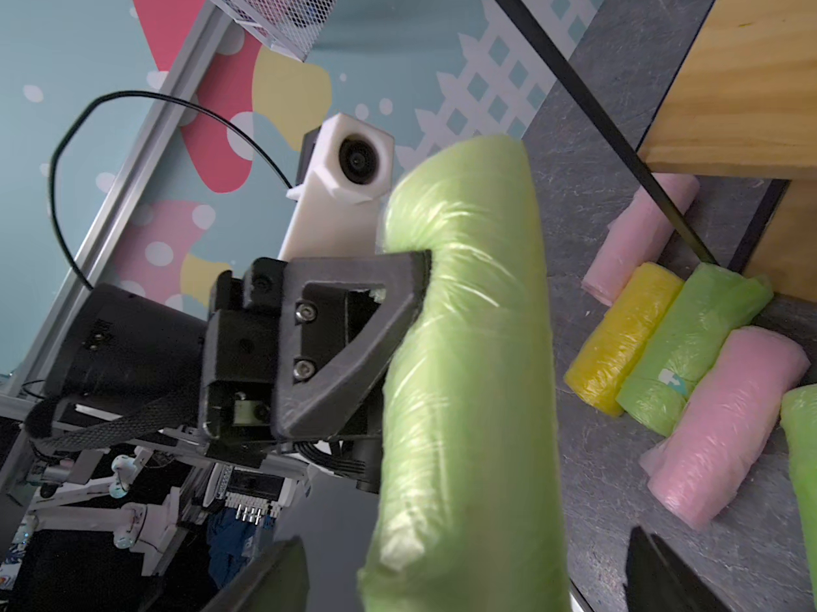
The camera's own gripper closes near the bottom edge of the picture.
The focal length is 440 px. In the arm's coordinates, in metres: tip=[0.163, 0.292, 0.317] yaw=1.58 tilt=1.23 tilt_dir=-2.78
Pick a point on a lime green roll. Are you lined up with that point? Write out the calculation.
Lime green roll: pixel (467, 420)
Going straight down, the gripper lands at: (462, 574)
Offset right in the image ≈ 0.012 m
Offset up in the image ≈ 0.026 m
Image right, in the arm's axes = (cos(yaw), sin(yaw)) = (cos(1.58), sin(1.58)) = (-0.009, 1.000)
Image up, in the arm's axes = (-sin(yaw), cos(yaw)) = (-1.000, -0.009)
Move = offset right × image right + offset up × image up = 0.012 × (-0.009, 1.000) + 0.026 × (-1.000, -0.009) = (-0.026, 0.012) m
New position = tip + move = (0.163, 0.292) + (-0.026, 0.012) = (0.137, 0.304) m
Distance to move = √((-0.026)² + 0.012²) = 0.029 m
Lined up (within 0.02 m)? 0.029 ≥ 0.02, so no
